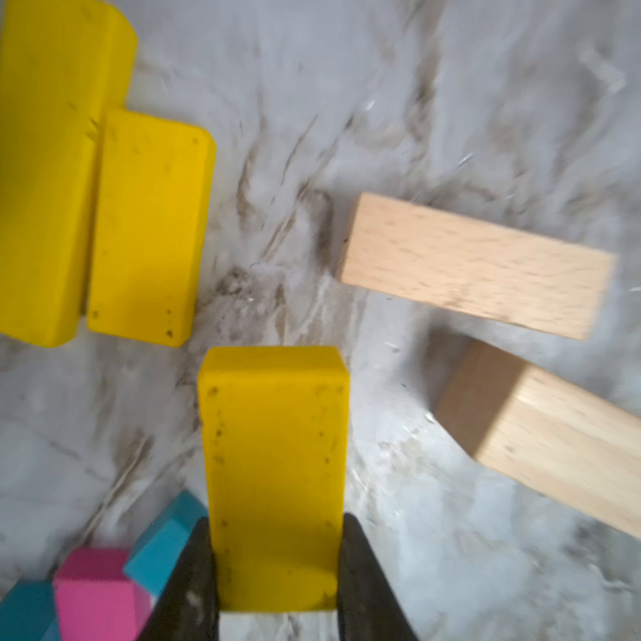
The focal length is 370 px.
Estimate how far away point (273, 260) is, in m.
0.119
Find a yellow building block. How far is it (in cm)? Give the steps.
Position in the image: (271, 393)
Edges: (207, 479), (344, 479)
Size in pixels = 344 - 207 = 137 px
Actual size ≈ 2.8 cm
Distance = focal length · actual size / size in pixels = 370 · 2.8 / 137 = 7.6 cm
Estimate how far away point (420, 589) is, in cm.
14.2
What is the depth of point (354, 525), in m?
0.088
